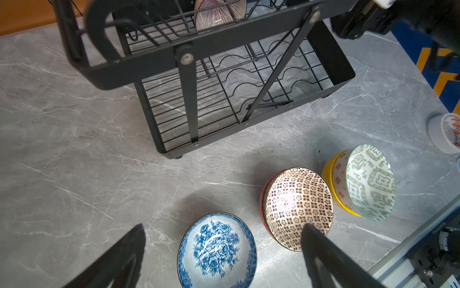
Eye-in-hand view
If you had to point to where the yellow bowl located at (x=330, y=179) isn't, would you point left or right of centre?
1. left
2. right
1

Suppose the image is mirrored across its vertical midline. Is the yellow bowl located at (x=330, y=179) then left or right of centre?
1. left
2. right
1

